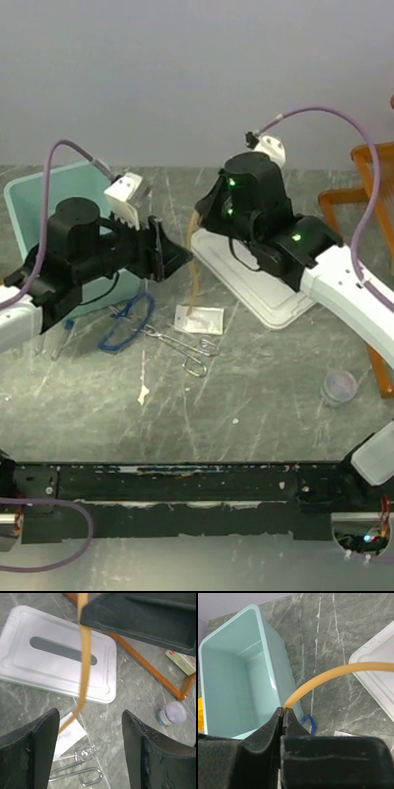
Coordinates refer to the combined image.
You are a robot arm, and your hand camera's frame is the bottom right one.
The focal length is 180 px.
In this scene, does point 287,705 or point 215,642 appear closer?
point 287,705

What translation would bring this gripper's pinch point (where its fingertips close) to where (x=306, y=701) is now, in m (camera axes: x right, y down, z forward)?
(0.035, 0.007, 0.303)

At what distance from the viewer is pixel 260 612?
0.382m

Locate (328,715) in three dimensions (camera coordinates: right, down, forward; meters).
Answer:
(0.077, 0.058, 0.418)

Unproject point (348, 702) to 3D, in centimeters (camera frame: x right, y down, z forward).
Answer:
(11.9, 2.5, 40.1)

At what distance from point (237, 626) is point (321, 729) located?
0.328 m

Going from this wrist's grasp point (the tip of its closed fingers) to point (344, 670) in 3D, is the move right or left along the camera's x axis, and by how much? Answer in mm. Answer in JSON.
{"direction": "right", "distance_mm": 46}

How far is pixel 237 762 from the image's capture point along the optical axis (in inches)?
1.32

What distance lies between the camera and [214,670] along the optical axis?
0.474 metres

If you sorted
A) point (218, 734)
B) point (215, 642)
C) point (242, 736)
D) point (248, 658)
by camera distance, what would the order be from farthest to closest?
point (248, 658) > point (215, 642) > point (218, 734) > point (242, 736)

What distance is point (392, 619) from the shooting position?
1.272ft

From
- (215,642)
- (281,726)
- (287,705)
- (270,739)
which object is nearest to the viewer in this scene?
(270,739)

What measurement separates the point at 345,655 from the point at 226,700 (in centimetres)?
32.7

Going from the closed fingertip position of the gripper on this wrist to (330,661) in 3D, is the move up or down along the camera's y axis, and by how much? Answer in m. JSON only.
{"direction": "up", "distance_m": 0.090}

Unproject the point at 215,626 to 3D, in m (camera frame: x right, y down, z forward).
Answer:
(-0.327, -0.259, 0.705)

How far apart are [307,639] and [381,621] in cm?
18.3

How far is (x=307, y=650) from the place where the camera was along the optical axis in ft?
1.564

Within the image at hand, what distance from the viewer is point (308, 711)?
0.445 m

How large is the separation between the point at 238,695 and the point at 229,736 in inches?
5.15

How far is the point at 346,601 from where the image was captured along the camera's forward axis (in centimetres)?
44.8

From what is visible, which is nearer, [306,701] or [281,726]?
[281,726]

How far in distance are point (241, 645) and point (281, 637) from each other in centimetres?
12.2

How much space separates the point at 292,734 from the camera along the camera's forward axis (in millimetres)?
87

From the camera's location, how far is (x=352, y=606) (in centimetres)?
43.6

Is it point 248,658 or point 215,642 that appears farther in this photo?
point 248,658

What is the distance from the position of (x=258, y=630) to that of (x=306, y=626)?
0.133m

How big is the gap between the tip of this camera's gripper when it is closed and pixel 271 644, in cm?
27.8
